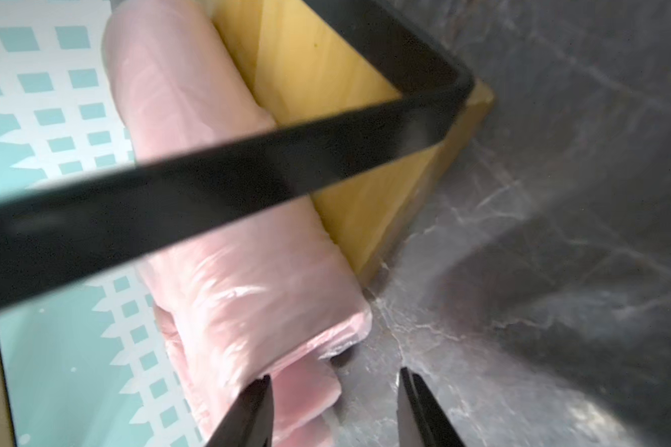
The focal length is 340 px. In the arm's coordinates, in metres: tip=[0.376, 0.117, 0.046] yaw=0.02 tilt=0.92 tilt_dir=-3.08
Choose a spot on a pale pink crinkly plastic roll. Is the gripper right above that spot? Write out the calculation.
Pale pink crinkly plastic roll: pixel (263, 307)
Going straight down, the gripper lands at: (422, 336)
Offset right in the image ≈ -0.021 m
Offset up in the image ≈ 0.023 m
Image right, in the arm's axes = (cos(yaw), sin(yaw)) = (cos(0.02), sin(0.02)) = (1.000, 0.020)
Image up, in the arm's axes = (-sin(yaw), cos(yaw)) = (-0.020, 1.000)
Move = offset right × image right + offset up × image up = -0.021 × (1.000, 0.020) + 0.023 × (-0.020, 1.000) = (-0.021, 0.023) m
Target = tip + move = (0.376, 0.117) + (-0.021, 0.023) = (0.355, 0.140) m
Distance to move = √((-0.021)² + 0.023²) = 0.031 m
Lined up (within 0.02 m)? 0.031 ≥ 0.02, so no
